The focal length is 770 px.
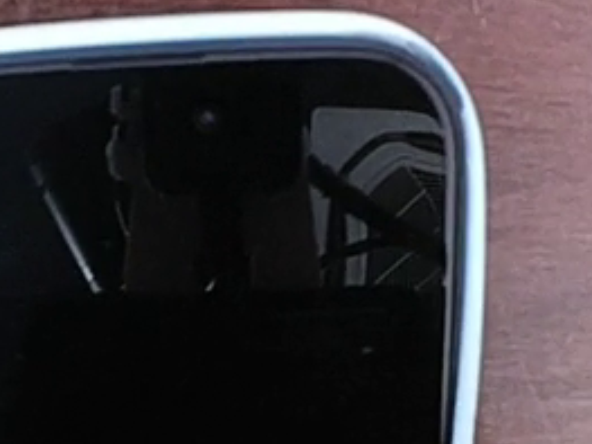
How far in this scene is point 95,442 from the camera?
87 millimetres

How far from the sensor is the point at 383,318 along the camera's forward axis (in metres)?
0.09

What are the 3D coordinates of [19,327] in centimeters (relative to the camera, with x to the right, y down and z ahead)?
(-3.2, 1.2, 8.4)

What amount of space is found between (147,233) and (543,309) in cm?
5.6

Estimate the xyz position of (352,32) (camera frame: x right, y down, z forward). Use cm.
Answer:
(0.6, -2.0, 8.1)

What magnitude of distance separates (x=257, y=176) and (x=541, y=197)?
0.135 feet

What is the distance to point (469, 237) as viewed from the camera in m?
0.09

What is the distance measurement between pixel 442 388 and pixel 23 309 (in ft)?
0.17

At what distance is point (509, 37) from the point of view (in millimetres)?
95

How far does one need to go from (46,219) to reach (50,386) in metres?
0.02

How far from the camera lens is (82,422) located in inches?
3.42

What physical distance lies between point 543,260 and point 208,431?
51 mm

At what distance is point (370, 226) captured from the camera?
0.282ft

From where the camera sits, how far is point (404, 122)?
8.4cm

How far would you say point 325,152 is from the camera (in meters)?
0.08

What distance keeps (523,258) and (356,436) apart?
34 millimetres

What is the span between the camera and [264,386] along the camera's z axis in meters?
0.09

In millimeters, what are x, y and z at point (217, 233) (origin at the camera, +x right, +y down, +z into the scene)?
(-9, 1, 85)
